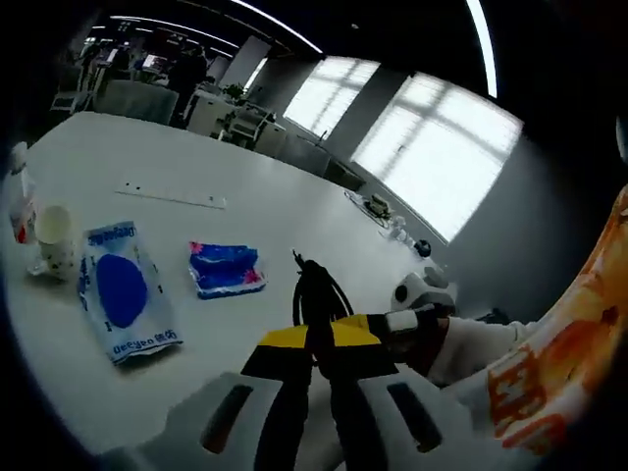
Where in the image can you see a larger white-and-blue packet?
(127, 291)

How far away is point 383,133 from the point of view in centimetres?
250.9

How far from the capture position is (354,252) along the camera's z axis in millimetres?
725

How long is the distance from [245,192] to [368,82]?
319.4 cm

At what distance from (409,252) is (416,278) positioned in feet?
3.533

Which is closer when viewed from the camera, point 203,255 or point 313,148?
point 203,255

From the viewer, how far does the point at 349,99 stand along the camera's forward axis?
2901 millimetres

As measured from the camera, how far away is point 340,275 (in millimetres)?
547

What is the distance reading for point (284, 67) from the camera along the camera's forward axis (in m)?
4.144

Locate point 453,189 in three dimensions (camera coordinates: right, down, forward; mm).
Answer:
(1466, -479, 1901)

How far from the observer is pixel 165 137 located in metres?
0.560

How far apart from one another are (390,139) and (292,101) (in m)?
2.610

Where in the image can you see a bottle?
(20,196)

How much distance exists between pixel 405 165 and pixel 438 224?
82.2 centimetres

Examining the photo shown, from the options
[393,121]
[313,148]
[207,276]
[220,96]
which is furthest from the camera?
[220,96]

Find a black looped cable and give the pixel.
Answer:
[316, 285]

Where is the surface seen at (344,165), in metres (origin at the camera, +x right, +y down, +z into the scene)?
(0.342, -0.943, 2.754)

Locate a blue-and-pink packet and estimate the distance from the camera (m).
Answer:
(226, 269), 0.316 m

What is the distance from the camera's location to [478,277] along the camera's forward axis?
165.0 centimetres

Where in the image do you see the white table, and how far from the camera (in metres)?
(245, 226), 0.472 metres

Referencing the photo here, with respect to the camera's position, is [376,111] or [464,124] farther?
[376,111]

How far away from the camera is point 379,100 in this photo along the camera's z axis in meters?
2.491
